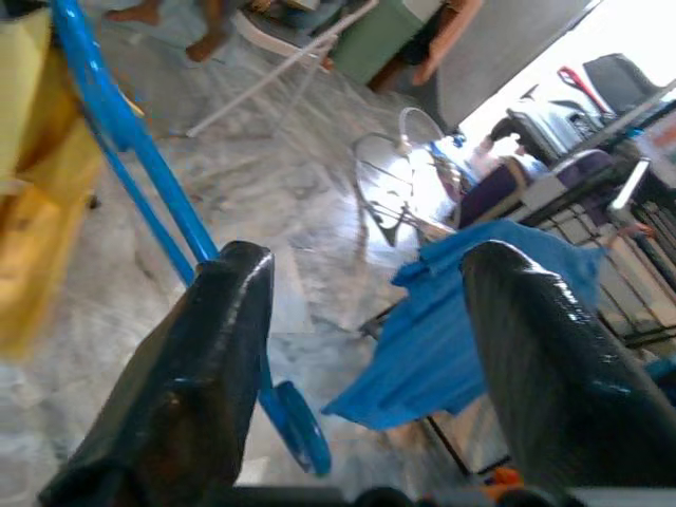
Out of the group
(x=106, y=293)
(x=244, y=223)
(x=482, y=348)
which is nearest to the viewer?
(x=482, y=348)

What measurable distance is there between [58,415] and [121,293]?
270 millimetres

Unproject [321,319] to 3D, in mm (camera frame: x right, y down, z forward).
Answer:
(-47, 215, 1301)

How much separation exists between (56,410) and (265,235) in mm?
715

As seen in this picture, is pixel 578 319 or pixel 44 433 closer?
pixel 578 319

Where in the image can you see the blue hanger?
[129,131]

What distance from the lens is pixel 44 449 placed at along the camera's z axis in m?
0.736

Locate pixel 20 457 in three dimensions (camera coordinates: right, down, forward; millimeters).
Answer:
(-525, 347, 711)

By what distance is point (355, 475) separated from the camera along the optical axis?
1.060 m

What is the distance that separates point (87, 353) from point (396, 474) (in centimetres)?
82.5

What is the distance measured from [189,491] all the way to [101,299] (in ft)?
3.189

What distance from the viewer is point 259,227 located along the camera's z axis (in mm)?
1338

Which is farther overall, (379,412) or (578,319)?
(379,412)

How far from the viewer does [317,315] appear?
130.0 centimetres

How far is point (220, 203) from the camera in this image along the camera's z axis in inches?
50.62

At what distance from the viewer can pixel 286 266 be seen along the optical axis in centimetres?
132.6

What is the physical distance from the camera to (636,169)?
990 mm

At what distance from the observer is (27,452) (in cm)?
72.0
